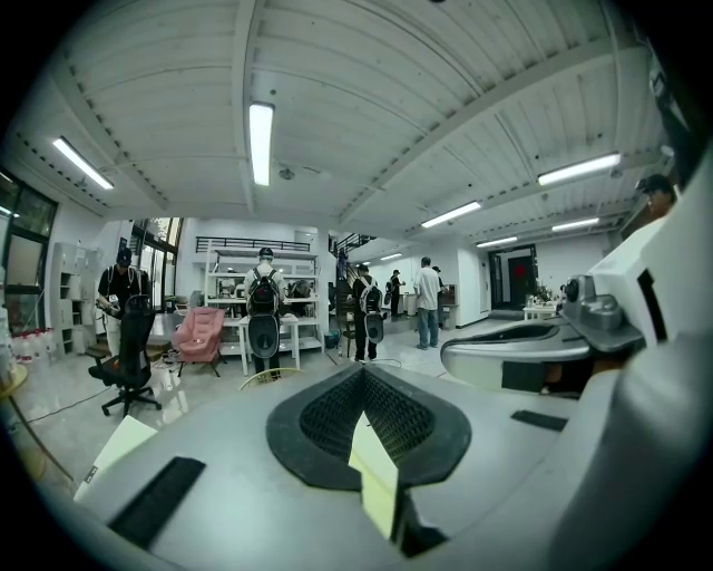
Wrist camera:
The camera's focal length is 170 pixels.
The point at 341,164 sits 6.4 feet from the camera.
The point at 491,222 sits 11.4 feet from the camera.
Weighing the point at 453,291 against the point at 217,361 for camera distance, the nearer is the point at 217,361.
The point at 244,359 appears at a camera distance of 5.9 feet.
